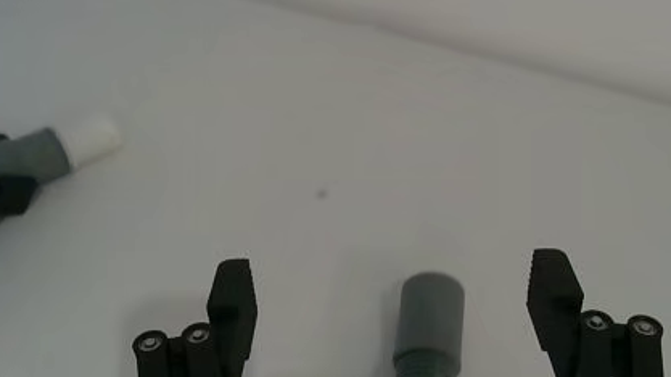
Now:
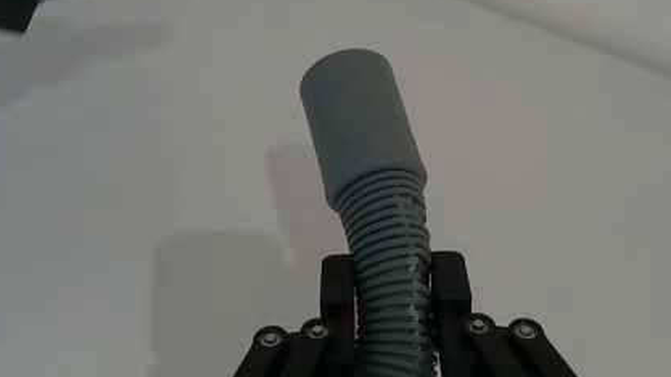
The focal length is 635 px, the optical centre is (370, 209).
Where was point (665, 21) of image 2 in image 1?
[602, 45]
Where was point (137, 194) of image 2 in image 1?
[140, 259]
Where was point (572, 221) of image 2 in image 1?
[545, 237]
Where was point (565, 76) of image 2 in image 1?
[520, 104]
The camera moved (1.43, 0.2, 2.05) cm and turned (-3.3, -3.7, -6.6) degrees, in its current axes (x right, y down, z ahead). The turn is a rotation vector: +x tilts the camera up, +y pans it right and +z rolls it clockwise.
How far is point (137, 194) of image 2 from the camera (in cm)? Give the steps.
In image 1: (140, 259)
Lens distortion: small
Corrected for the turn = (140, 259) rotated by (3.3, 3.7, 6.6) degrees = (184, 198)
Parallax in x = 184 - 137 = 47 px
Pixels from centre = 184 - 370 = -186 px
Depth = (focal length * move right - pixels from centre * move ahead) / parallax = (635 * 1.43 - (-186) * 2.05) / 47 = (908.05 - (-381.3)) / 47 = 1289.35 / 47 = 27.4 cm
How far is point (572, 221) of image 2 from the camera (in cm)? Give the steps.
In image 1: (545, 237)
Lens distortion: small
Corrected for the turn = (545, 237) rotated by (3.3, 3.7, 6.6) degrees = (587, 223)
Parallax in x = 587 - 572 = 15 px
Pixels from centre = 587 - 370 = 217 px
Depth = (focal length * move right - pixels from centre * move ahead) / parallax = (635 * 1.43 - 217 * 2.05) / 15 = (908.05 - 444.85) / 15 = 463.2 / 15 = 30.9 cm
